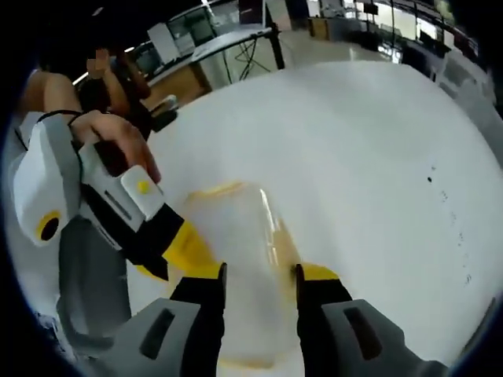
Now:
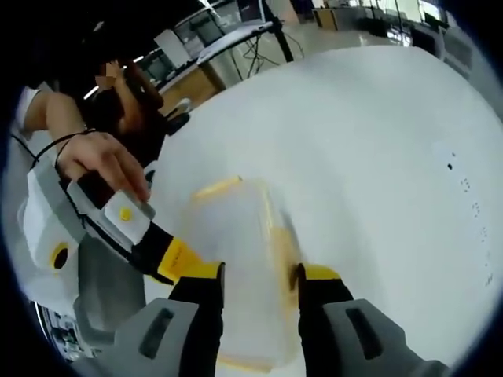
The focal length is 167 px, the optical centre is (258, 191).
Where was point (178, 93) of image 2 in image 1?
[163, 89]
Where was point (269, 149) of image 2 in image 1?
[261, 154]
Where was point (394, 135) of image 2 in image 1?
[381, 149]
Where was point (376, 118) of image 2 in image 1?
[365, 133]
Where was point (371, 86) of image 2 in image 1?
[361, 101]
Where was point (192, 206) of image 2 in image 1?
[181, 207]
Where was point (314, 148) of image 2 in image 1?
[306, 157]
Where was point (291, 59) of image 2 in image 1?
[283, 66]
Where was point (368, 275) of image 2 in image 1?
[356, 275]
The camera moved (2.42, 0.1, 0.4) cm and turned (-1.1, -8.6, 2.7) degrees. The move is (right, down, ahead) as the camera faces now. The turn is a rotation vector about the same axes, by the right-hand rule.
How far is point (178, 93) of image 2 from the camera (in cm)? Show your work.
In image 1: (163, 89)
Lens distortion: too large to triangulate
Depth ≈ 143.0 cm
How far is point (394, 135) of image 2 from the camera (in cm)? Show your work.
In image 1: (381, 149)
Lens distortion: too large to triangulate
Depth ≈ 17.7 cm
